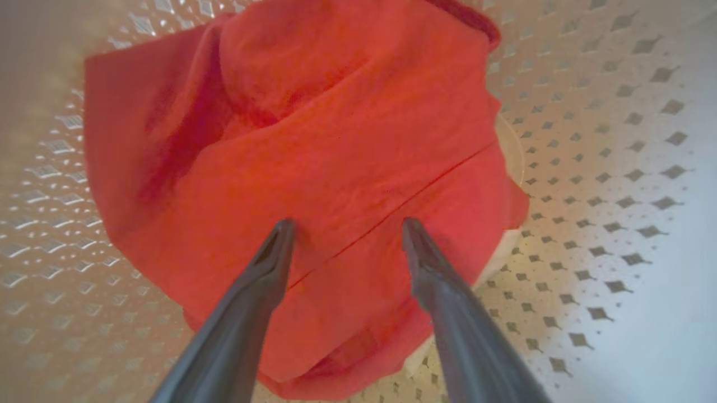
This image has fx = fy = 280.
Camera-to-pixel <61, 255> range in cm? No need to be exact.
Roughly 13 cm.
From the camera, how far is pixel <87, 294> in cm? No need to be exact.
Roughly 15 cm.
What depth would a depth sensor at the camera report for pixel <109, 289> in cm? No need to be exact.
Roughly 16 cm.
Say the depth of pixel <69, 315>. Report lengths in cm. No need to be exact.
Roughly 14 cm.
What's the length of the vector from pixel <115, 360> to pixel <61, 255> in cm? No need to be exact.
Roughly 7 cm.
